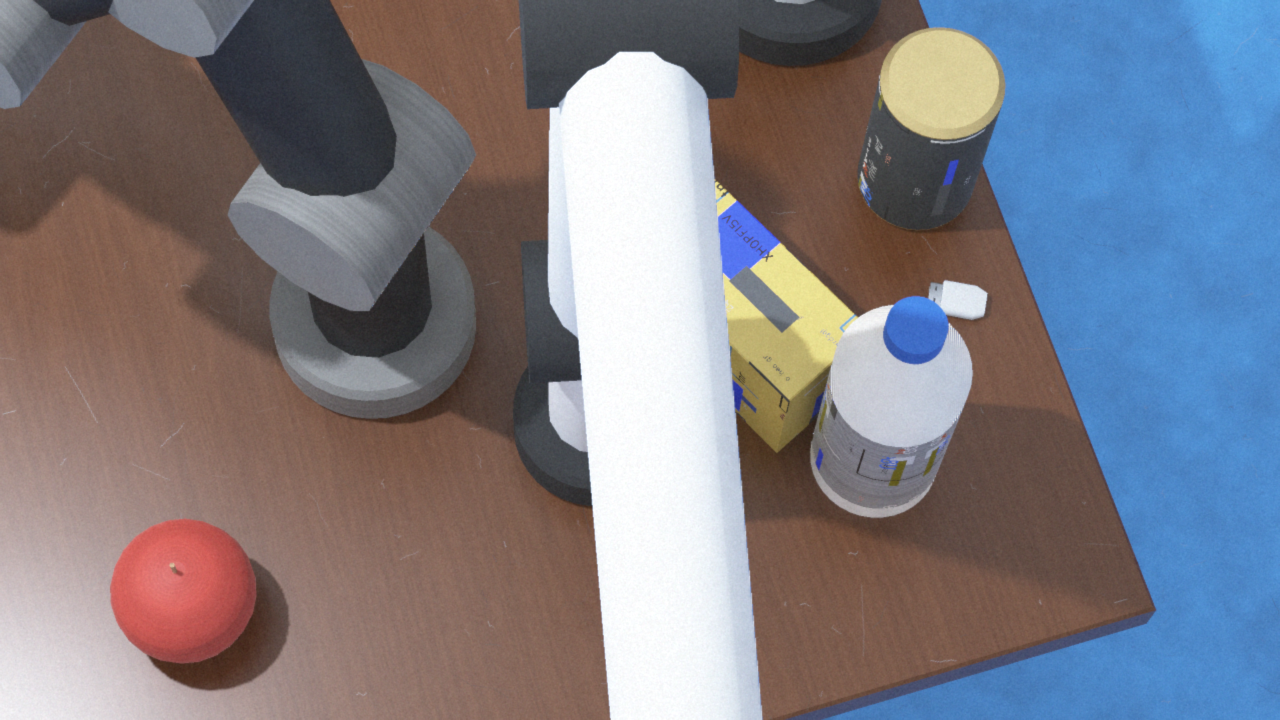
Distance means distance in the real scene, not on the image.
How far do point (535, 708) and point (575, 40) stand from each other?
553 millimetres

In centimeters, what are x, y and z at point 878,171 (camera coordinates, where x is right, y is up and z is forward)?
(13.0, 10.3, 145.5)

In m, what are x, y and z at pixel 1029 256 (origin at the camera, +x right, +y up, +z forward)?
(0.318, 0.084, 2.173)

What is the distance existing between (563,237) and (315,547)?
1.138 ft

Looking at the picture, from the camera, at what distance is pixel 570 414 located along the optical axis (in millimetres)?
1365

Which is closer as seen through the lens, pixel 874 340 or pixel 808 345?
pixel 874 340

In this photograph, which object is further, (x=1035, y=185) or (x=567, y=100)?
(x=1035, y=185)

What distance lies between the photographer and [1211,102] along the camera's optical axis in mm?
2231

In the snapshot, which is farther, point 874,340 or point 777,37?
point 777,37

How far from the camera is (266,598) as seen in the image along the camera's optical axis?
1407mm

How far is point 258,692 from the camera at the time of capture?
1388 millimetres

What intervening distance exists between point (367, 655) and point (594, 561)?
0.130 metres

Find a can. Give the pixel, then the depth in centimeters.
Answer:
(929, 127), 138.6 centimeters

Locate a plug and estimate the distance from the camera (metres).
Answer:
[959, 299], 1.475 metres

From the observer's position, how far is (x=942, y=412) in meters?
1.311

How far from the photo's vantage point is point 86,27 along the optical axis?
5.018 ft

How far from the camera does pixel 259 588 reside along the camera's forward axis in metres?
1.408

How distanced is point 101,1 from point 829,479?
0.485 metres

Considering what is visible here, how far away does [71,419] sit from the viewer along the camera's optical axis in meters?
1.441
